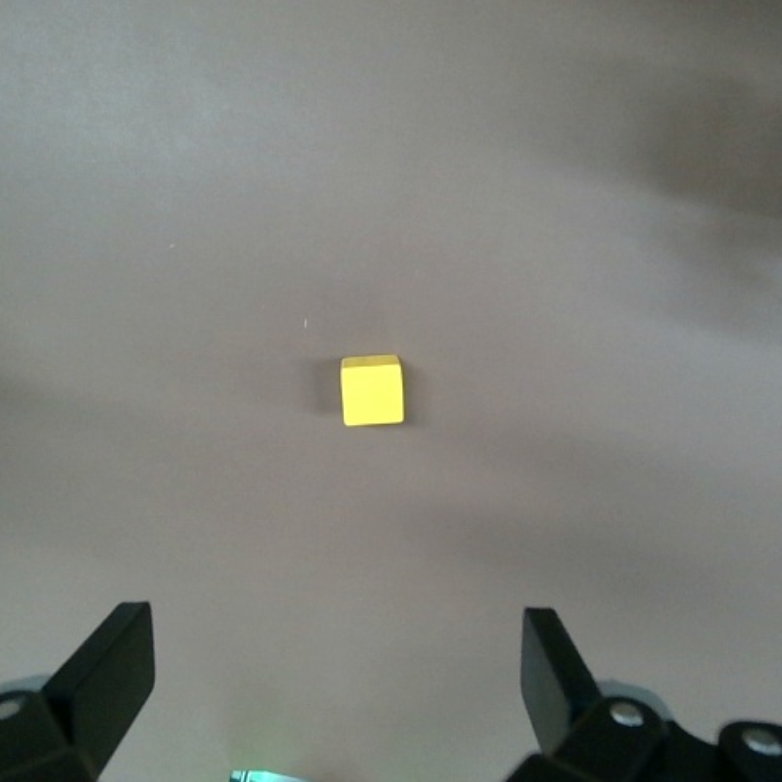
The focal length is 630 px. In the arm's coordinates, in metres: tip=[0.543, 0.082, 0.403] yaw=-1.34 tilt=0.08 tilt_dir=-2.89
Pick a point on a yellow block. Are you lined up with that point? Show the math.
Yellow block: pixel (372, 378)
Going straight down, the gripper lands at: (366, 379)
Error right in the image ≈ 0.005 m
Error up in the image ≈ 0.000 m
Image right, in the arm's axes = (cos(yaw), sin(yaw)) = (cos(-1.34), sin(-1.34)) = (0.229, -0.973)
Image up, in the arm's axes = (-sin(yaw), cos(yaw)) = (0.973, 0.229)
Move = error right * image right + error up * image up = 0.005 * (0.229, -0.973) + 0.000 * (0.973, 0.229) = (0.001, -0.005) m
Target = tip + move = (0.543, 0.082) + (0.001, -0.005) = (0.544, 0.077) m
Length of the move = sqrt(0.001^2 + (-0.005)^2) = 0.005 m
Lined up (within 0.02 m)? 0.005 < 0.02, so yes
